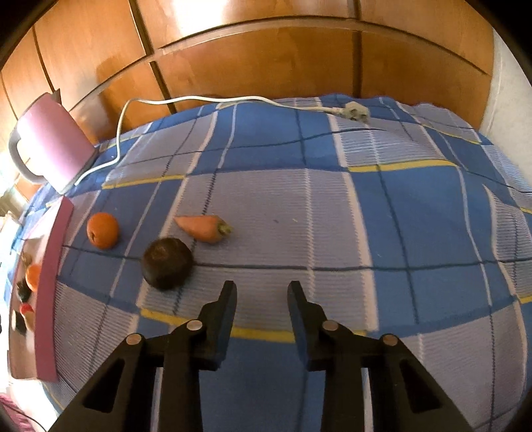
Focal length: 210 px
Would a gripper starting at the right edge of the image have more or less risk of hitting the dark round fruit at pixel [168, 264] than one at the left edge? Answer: less
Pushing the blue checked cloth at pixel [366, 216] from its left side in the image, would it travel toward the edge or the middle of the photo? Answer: the edge
